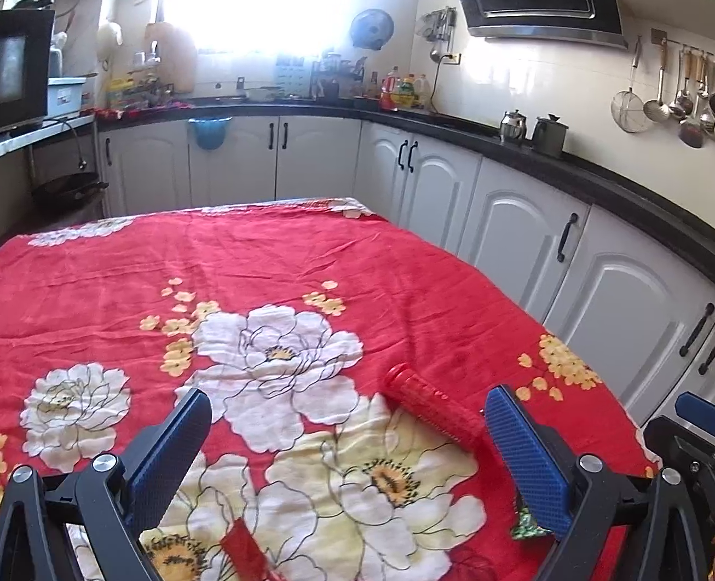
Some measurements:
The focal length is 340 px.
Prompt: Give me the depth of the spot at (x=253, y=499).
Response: about 172 millimeters

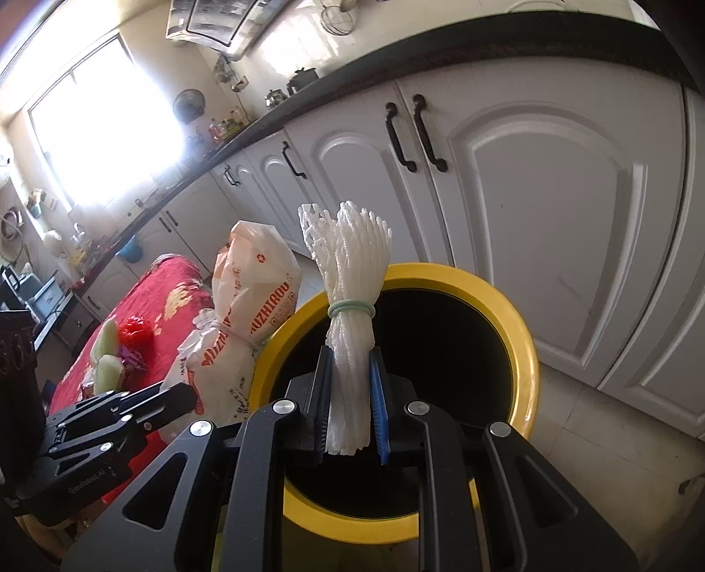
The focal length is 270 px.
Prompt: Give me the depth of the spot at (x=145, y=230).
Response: about 1330 millimeters

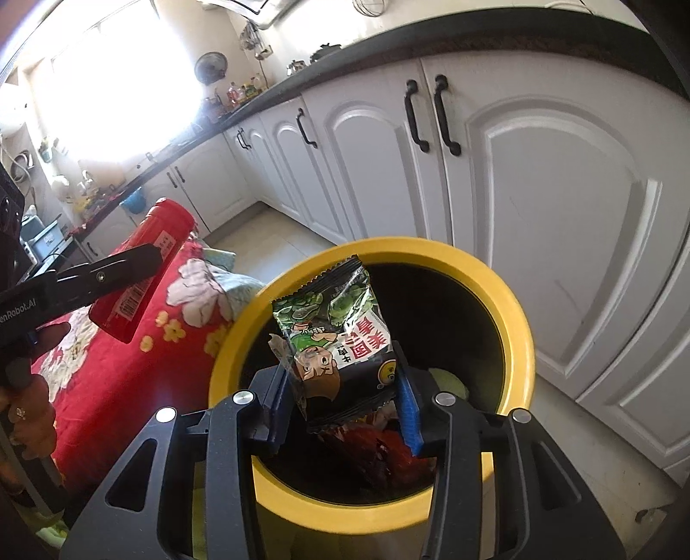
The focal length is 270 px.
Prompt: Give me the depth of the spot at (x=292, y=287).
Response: about 288 millimeters

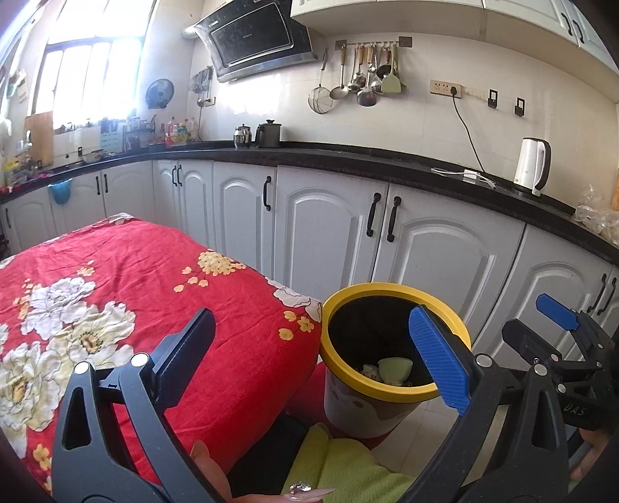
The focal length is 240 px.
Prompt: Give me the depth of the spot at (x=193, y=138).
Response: about 1763 millimeters

